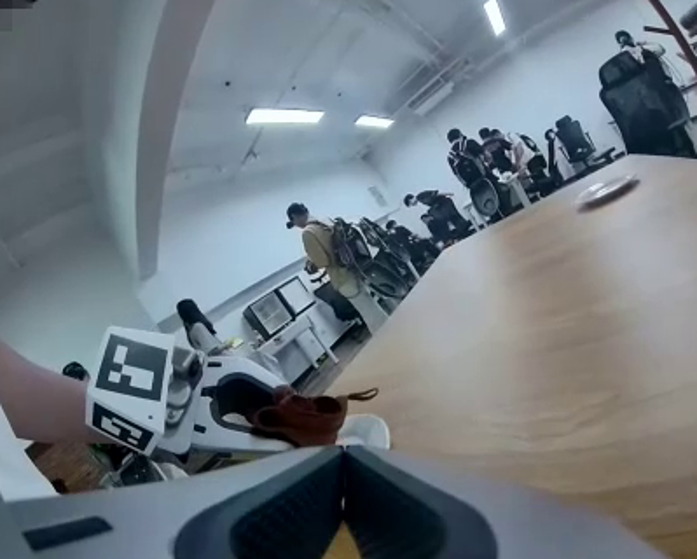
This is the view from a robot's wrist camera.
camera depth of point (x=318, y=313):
342.1 cm
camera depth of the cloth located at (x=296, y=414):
21.4 cm
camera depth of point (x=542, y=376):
19.3 cm
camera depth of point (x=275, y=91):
261.2 cm
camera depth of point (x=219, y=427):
19.4 cm
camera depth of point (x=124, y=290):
208.7 cm
